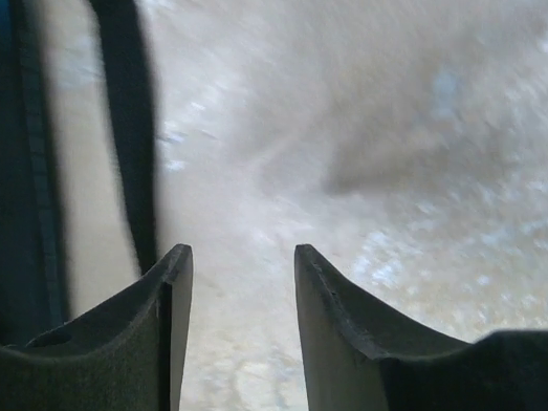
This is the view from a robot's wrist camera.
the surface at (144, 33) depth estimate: 15 centimeters.
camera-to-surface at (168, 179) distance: 18 centimeters.
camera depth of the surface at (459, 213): 15 centimeters.
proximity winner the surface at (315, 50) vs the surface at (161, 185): The surface at (315, 50).
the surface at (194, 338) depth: 23 centimeters.
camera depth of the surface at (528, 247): 15 centimeters.
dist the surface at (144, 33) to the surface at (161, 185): 6 centimeters.
